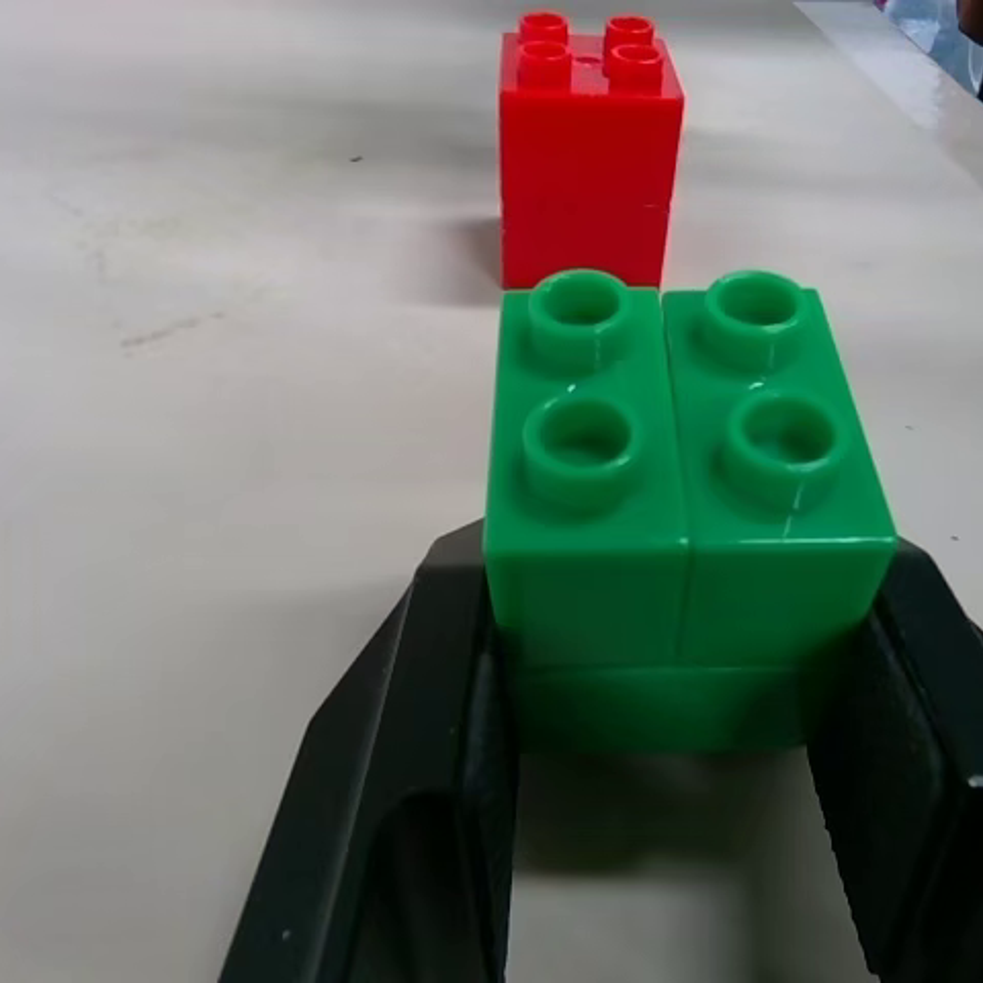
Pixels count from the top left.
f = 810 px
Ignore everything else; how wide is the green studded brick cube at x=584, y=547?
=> 0.015 metres
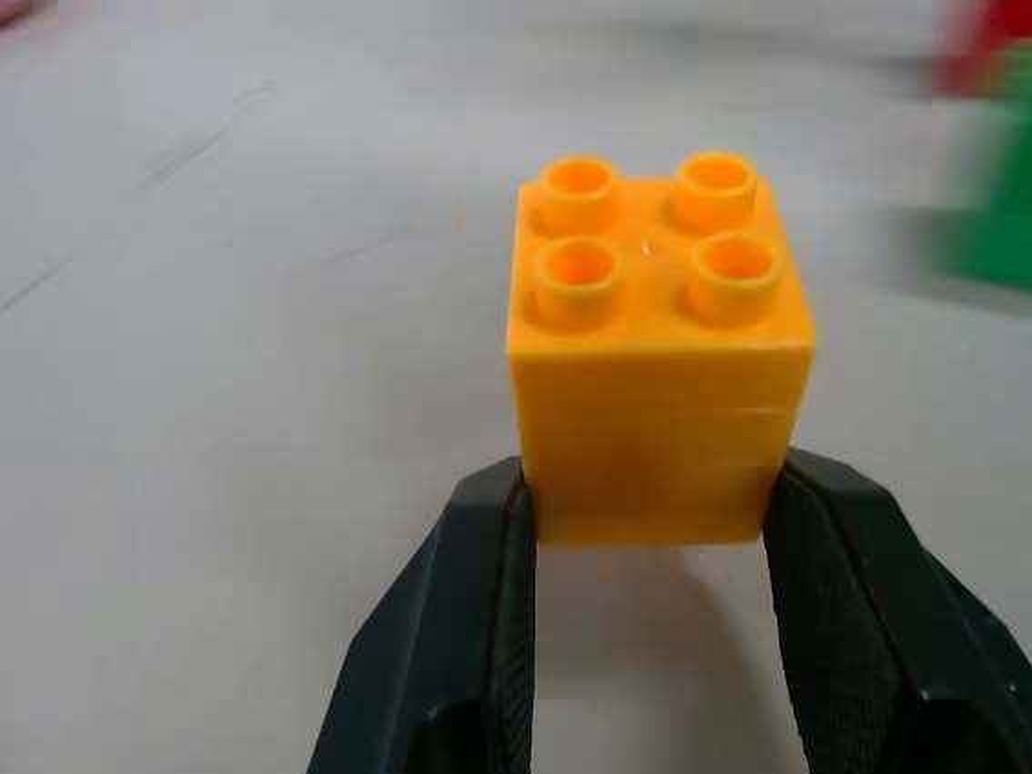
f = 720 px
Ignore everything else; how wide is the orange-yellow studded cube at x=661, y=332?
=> 0.032 metres
